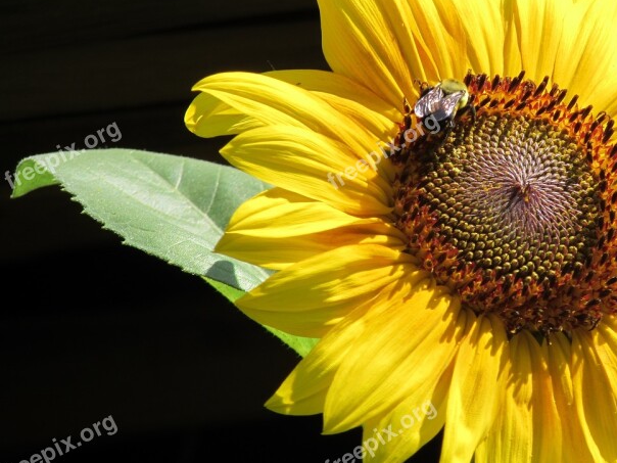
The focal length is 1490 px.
(1) How far away from the viewer does the seed pattern spiral sit, in centimeters? Tell me briefly.
Solution: Around 38.6 cm.
(2) Distance of the green leaf at pixel (158, 209) relative to the bee at pixel (443, 101), in centimeters? Tell me briefly.
Solution: About 8.8 cm, straight-line.
